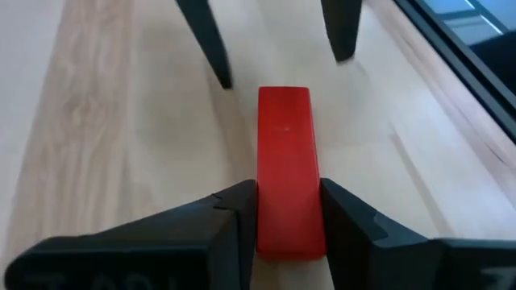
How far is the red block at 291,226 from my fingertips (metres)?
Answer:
about 0.019 m
